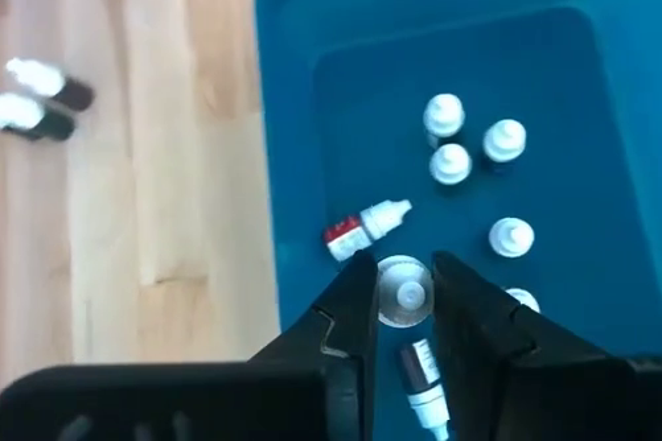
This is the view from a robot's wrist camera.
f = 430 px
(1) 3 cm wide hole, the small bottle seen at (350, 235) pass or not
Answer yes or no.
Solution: Yes
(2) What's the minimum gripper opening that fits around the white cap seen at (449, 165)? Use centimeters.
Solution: ~1.9 cm
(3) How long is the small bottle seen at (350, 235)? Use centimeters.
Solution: ~5.0 cm
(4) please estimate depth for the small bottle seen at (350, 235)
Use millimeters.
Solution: ~221 mm
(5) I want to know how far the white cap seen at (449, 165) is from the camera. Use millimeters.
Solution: ~198 mm
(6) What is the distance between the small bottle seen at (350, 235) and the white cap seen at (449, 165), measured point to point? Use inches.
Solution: ~2.4 in
